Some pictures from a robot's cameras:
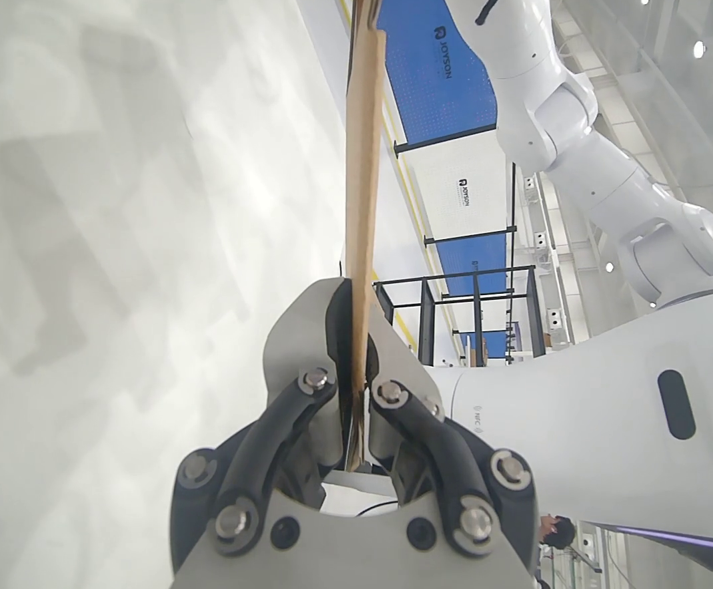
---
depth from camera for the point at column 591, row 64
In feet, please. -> around 15 ft
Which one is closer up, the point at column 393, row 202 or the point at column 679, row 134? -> the point at column 393, row 202
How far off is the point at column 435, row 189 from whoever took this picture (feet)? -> around 12 ft
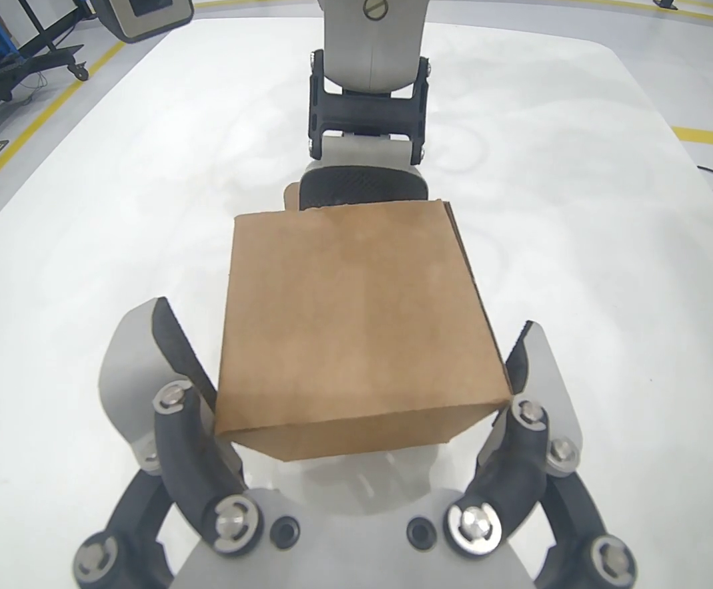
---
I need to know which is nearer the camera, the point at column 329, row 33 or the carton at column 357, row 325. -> the carton at column 357, row 325
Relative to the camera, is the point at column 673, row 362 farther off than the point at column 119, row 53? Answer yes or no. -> no
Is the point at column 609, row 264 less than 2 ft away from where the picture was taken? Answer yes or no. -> yes
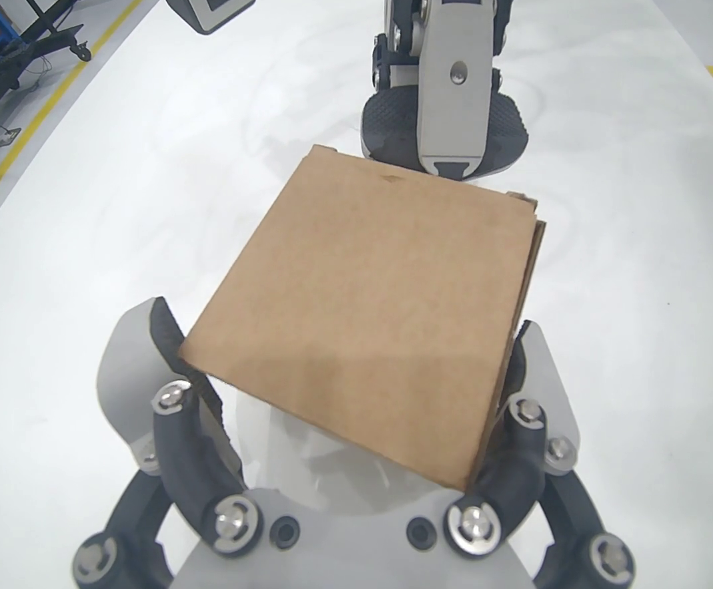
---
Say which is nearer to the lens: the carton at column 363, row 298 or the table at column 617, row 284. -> the carton
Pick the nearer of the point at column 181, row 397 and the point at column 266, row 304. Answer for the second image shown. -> the point at column 181, row 397
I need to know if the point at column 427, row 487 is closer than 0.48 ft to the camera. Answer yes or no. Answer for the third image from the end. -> yes
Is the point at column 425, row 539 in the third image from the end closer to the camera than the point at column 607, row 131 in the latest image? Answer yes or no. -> yes
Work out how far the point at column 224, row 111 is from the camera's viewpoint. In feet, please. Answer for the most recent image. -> around 1 ft
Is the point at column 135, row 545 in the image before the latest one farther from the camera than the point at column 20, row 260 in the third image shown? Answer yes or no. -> no
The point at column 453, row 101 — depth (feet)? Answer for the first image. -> around 10 ft
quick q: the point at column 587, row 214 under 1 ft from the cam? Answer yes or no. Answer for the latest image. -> yes
